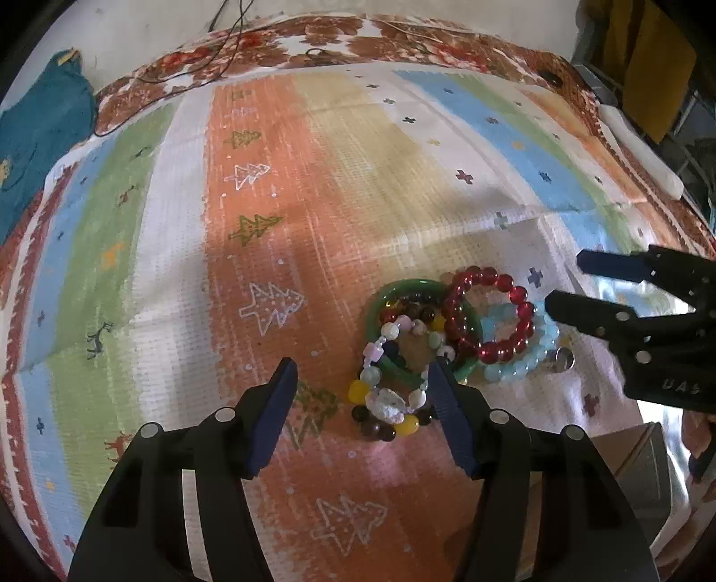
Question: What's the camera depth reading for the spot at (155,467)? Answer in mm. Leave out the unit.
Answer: 44

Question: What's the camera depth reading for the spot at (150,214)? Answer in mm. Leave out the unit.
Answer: 185

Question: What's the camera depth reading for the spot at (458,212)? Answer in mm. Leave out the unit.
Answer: 209

